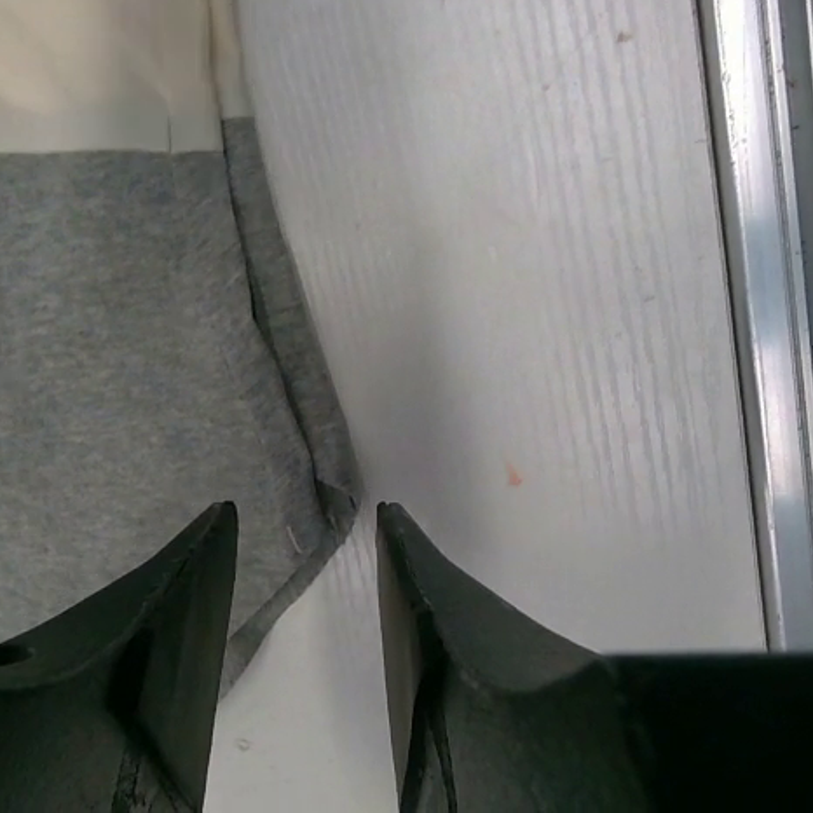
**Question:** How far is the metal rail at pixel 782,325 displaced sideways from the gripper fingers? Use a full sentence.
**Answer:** I need to move sideways to line up with the metal rail at pixel 782,325, and the move is 4.2 in to the right.

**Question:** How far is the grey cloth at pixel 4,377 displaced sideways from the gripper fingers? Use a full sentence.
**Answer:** I need to move sideways to line up with the grey cloth at pixel 4,377, and the move is 3.4 in to the left.

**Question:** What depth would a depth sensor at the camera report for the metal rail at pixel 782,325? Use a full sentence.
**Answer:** The camera sees the metal rail at pixel 782,325 at a depth of 6.0 in.

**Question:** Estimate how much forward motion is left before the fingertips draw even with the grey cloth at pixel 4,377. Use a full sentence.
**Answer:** Along the gripper's pointing direction, the grey cloth at pixel 4,377 lies ahead of the fingertips by 2.0 in.

